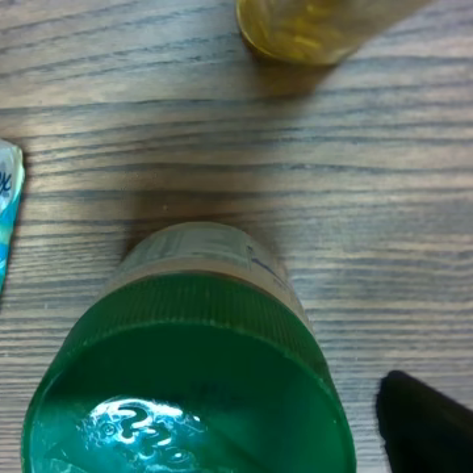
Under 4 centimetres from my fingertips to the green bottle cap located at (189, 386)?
Yes.
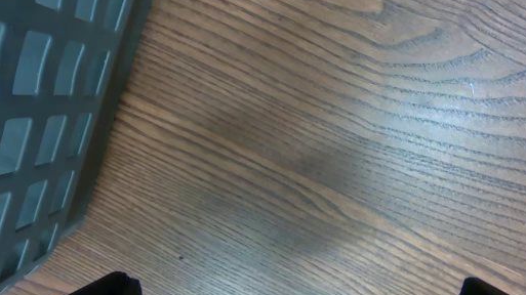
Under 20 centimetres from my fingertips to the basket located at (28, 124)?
Yes.
